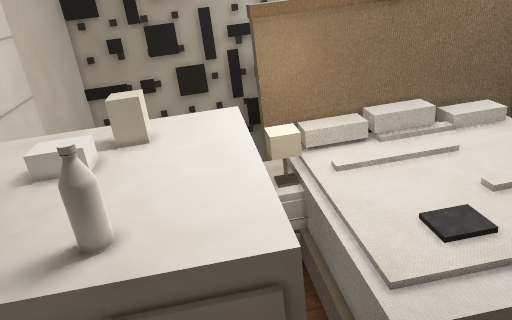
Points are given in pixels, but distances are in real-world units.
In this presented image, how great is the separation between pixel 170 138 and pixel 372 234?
1067mm

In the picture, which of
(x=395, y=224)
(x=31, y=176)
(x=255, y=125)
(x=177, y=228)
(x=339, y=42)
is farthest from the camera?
(x=255, y=125)

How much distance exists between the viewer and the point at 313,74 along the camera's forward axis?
9.834 feet

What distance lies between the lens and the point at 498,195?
2.109 meters

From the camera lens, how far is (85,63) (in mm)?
3470

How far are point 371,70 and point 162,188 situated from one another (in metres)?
2.374

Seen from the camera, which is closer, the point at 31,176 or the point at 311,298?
the point at 31,176

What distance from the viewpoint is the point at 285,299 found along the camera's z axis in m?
0.847

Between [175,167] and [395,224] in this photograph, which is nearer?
[175,167]

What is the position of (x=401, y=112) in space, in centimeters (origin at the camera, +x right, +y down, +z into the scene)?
(107.8, -35.2, 296.3)

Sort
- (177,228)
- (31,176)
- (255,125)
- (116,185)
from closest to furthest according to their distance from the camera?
(177,228) < (116,185) < (31,176) < (255,125)

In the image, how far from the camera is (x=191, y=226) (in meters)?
0.919

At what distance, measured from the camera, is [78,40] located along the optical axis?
3393 mm

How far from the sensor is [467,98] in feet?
10.739

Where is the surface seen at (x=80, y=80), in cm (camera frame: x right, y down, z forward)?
(-152.5, -69.1, 347.5)

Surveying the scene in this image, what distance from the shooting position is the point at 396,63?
3066 millimetres

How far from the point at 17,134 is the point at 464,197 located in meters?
2.412

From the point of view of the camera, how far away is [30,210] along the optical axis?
1.088 metres

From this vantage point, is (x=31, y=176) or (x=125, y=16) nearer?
(x=31, y=176)

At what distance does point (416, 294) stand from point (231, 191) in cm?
99.0

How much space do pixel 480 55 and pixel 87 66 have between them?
3252 millimetres

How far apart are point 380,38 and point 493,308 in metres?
2.083

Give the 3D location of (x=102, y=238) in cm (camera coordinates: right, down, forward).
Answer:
(-33.0, 16.9, 86.1)
